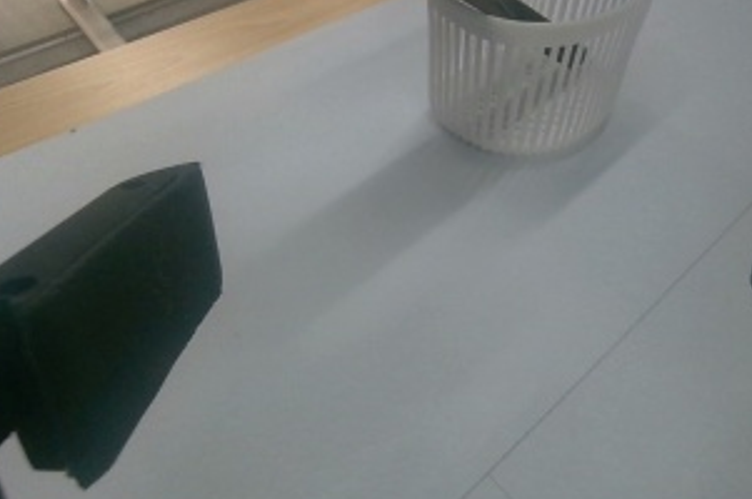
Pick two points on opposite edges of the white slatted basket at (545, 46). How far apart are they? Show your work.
Actual size ≈ 11.2 cm
Edges: (428, 44), (635, 44)
Size in pixels = 635 - 428 = 207 px
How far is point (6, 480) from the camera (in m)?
0.201
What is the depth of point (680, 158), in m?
0.332
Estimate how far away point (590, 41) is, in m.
0.260
